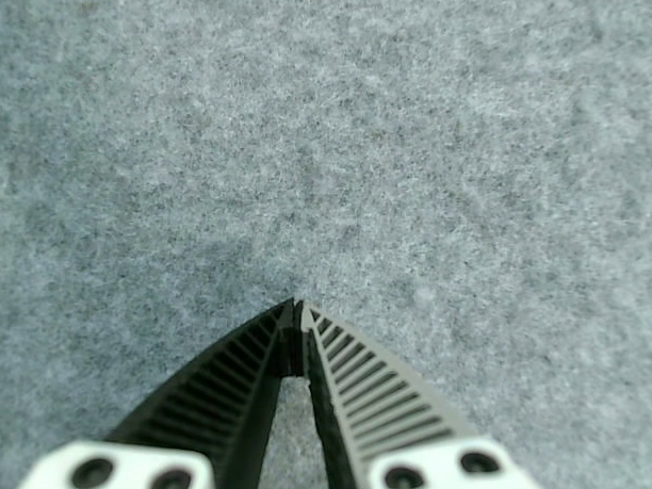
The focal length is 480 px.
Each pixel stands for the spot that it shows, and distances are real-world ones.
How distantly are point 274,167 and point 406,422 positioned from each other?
8.2 cm

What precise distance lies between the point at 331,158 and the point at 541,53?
67 millimetres

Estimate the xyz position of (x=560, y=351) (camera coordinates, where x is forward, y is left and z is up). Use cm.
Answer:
(13.2, -6.4, -2.9)

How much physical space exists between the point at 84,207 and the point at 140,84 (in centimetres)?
3.8

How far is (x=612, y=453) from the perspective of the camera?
0.427 feet

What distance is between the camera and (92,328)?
0.434ft

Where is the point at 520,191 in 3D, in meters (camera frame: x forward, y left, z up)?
(0.135, -0.054, 0.015)

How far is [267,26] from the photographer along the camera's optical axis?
137mm

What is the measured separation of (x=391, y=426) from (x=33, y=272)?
11.0 centimetres

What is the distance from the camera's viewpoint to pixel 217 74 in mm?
137

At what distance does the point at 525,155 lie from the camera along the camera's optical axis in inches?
5.35

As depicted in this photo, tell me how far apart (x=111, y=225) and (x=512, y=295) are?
113mm

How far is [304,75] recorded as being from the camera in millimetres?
137

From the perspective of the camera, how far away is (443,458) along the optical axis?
6.7cm

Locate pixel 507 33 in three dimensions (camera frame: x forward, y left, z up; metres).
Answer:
(0.139, -0.052, 0.060)

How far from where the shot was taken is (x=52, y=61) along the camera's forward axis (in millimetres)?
137

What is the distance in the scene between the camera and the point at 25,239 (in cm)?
13.4

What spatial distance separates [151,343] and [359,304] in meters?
0.058
